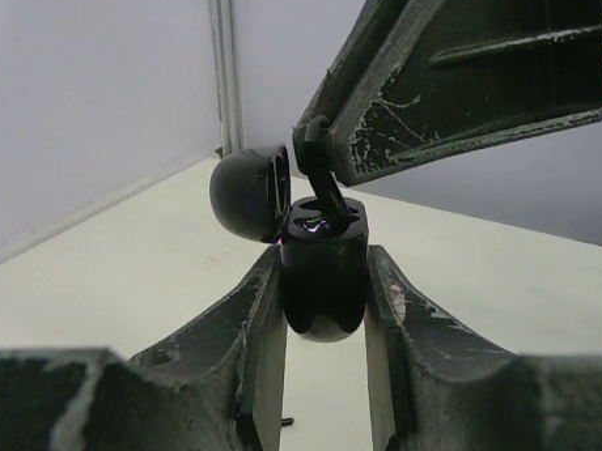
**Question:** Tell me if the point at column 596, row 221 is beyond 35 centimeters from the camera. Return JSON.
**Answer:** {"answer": true}

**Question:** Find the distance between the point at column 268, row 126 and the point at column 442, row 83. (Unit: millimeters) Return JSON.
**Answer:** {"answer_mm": 865}

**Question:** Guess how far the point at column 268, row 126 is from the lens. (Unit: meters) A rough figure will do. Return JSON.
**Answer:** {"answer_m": 0.97}

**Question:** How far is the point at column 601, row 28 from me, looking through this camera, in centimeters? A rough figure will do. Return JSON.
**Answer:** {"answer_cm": 12}

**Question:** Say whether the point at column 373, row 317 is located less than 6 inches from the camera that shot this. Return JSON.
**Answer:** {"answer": true}

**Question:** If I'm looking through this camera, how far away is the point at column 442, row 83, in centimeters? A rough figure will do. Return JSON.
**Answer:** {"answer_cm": 12}

